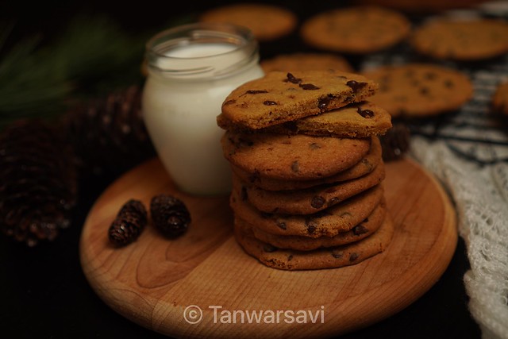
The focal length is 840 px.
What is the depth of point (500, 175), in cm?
47.0
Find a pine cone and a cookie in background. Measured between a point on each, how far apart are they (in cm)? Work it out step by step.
Pine cone: at (109, 132), depth ≈ 50.1 cm
Cookie in background: at (420, 89), depth ≈ 55.7 cm
Gap in the image plane ≈ 19.9 cm
Depth gap = 55.7 - 50.1 = 5.6 cm
Total distance = √(gap in the image plane² + depth gap²) = √(19.9² + 5.6²) = 20.7 cm
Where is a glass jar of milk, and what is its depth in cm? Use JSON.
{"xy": [194, 99], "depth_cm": 43.1}
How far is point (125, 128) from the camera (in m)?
0.502
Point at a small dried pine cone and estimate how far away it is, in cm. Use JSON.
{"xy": [128, 223], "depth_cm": 42.2}
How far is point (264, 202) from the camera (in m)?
0.388
